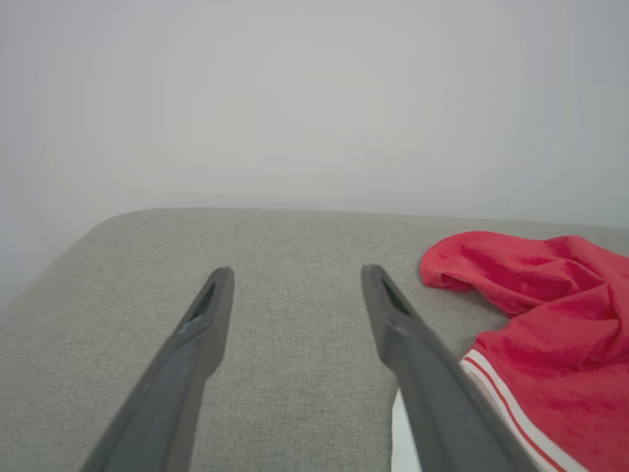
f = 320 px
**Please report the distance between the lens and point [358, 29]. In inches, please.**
Somewhere near 18.8 inches.

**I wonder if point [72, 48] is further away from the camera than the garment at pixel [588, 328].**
Yes

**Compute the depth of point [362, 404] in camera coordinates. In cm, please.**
23.0 centimeters from the camera.

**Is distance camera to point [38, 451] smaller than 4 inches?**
No

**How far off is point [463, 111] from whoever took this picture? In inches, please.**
It's about 21.7 inches away.

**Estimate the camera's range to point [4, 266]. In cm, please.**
The depth is 63.9 centimeters.

